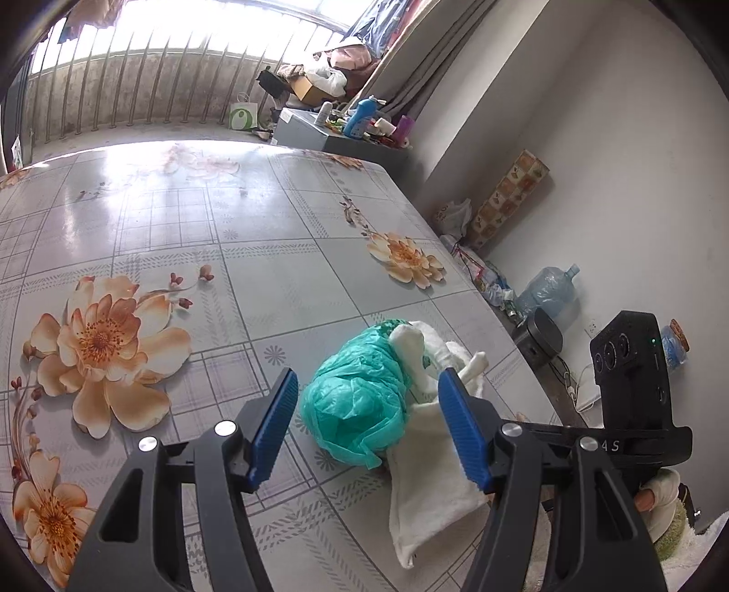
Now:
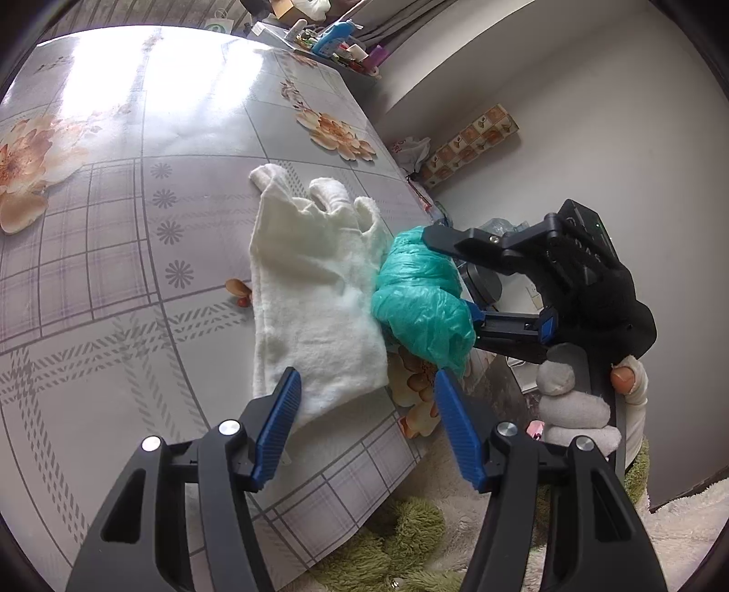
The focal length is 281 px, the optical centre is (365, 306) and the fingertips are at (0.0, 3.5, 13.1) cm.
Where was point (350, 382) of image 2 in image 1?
[462, 504]
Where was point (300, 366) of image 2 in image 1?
[426, 498]
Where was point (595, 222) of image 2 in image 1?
[651, 337]
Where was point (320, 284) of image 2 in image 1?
[441, 439]
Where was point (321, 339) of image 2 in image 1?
[441, 476]
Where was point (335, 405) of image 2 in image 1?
[452, 521]
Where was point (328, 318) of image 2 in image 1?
[446, 461]
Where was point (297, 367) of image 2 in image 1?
[424, 499]
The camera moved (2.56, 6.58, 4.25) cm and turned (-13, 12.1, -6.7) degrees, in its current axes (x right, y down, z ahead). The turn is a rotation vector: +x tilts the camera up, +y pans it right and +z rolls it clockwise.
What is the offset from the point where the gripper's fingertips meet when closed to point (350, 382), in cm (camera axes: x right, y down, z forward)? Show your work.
In image 1: (462, 504)
Lens distortion: too large to triangulate
Estimated depth ≈ 13.8 cm
Right of the camera = (x - centre x) * depth / focal length = (350 - 365) * 13.8 / 281 = -0.7 cm
Down from the camera = (y - centre y) * depth / focal length = (382 - 306) * 13.8 / 281 = 3.7 cm
Offset = (right, down, depth) - fingertips = (-0.7, 3.7, 13.8) - (0.0, 3.5, 13.1) = (-0.7, 0.2, 0.7) cm
Would closing now pinch that exact spot? maybe
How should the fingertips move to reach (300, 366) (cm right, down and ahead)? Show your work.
In image 1: (426, 498)
Lens distortion: too large to triangulate
Estimated depth ≈ 12.8 cm
Right of the camera = (x - centre x) * depth / focal length = (300 - 365) * 12.8 / 281 = -3.0 cm
Down from the camera = (y - centre y) * depth / focal length = (366 - 306) * 12.8 / 281 = 2.7 cm
Offset = (right, down, depth) - fingertips = (-3.0, 2.7, 12.8) - (0.0, 3.5, 13.1) = (-3.0, -0.8, -0.3) cm
Would closing now pinch that exact spot? maybe
